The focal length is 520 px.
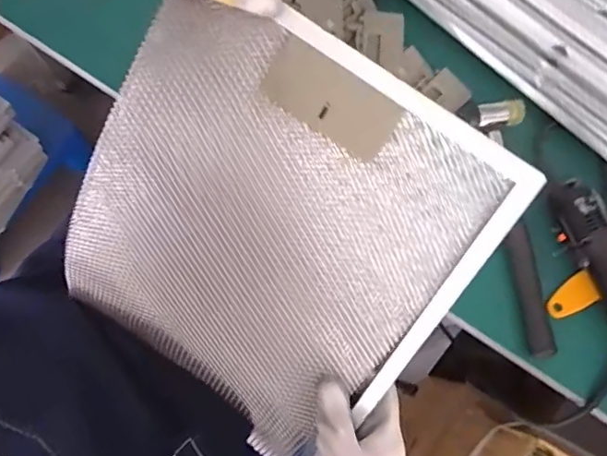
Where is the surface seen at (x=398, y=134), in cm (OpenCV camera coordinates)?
(5.9, -5.8, 32.2)

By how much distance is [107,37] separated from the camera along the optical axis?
0.557 meters

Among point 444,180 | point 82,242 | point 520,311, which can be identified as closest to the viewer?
point 444,180

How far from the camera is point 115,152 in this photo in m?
0.367

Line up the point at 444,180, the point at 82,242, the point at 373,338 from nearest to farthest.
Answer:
the point at 444,180
the point at 373,338
the point at 82,242

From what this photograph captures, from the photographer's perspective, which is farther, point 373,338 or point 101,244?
point 101,244

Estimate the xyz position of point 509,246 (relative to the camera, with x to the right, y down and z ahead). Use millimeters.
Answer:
(200, 18, 509)

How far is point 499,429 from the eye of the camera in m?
0.616

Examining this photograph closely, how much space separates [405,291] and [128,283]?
0.227 m

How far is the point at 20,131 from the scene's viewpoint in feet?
3.039

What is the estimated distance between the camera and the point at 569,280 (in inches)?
19.56

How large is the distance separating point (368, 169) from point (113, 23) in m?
0.372

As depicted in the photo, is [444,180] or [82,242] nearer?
[444,180]

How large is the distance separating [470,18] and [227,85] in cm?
31.9

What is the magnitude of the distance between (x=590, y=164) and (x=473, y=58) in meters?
0.156

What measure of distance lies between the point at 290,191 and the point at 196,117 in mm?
80

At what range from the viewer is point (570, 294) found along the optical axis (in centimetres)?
49.2

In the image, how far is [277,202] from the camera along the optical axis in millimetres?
354

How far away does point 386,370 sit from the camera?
363mm

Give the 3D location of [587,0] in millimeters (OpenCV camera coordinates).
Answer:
(272, -218, 508)

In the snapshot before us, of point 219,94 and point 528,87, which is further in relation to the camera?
point 528,87

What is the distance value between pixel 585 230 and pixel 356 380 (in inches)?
10.17

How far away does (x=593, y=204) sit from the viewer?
1.548 ft
